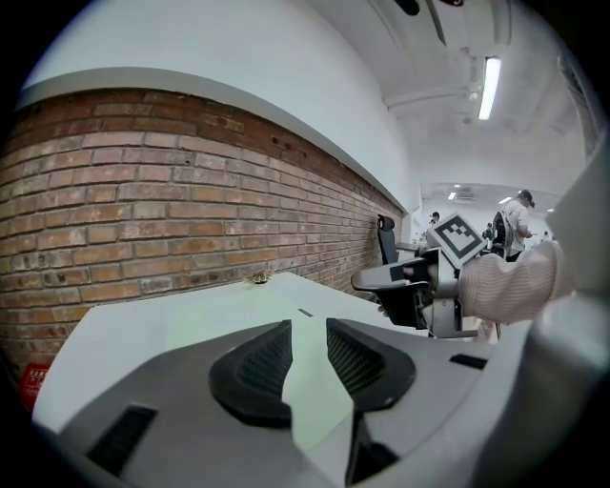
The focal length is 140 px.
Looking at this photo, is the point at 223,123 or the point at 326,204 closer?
the point at 223,123

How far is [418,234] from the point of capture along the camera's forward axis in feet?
10.264

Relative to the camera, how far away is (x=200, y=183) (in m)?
0.397

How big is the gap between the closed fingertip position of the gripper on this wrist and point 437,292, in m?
0.148

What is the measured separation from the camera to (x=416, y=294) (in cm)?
17.4

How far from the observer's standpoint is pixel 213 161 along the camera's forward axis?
16.28 inches

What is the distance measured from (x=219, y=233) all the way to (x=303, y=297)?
14.45 inches

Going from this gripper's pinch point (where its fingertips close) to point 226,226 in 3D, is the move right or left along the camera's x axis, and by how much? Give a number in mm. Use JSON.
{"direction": "left", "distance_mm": 305}

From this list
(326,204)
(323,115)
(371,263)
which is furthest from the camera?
(371,263)

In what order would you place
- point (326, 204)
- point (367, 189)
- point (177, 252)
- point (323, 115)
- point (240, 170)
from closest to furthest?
point (177, 252), point (240, 170), point (323, 115), point (326, 204), point (367, 189)

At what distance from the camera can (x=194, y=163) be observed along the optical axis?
369 millimetres

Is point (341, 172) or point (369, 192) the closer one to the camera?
point (341, 172)

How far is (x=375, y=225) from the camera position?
1.552 meters

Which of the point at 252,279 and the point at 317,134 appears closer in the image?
the point at 252,279

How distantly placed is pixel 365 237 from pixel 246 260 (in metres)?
1.163

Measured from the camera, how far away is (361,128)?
0.871 meters

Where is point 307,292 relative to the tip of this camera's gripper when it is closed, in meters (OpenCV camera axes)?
(-0.010, 0.107, 0.371)

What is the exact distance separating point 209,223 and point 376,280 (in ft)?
1.694

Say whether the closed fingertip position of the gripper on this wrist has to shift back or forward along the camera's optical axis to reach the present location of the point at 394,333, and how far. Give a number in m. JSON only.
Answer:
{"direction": "back", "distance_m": 0.040}

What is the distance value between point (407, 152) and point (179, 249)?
381.9 cm

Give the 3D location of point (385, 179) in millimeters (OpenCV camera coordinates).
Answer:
(798, -680, 1302)

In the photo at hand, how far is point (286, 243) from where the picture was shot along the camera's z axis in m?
0.688

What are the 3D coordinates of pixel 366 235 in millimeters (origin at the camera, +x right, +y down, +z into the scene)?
(587, -97, 1382)

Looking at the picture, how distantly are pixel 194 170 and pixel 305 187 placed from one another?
517mm

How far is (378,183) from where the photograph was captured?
1.214 metres

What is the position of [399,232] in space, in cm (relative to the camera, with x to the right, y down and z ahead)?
(188.3, -27.7, 265.5)

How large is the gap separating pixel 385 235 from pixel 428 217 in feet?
10.472
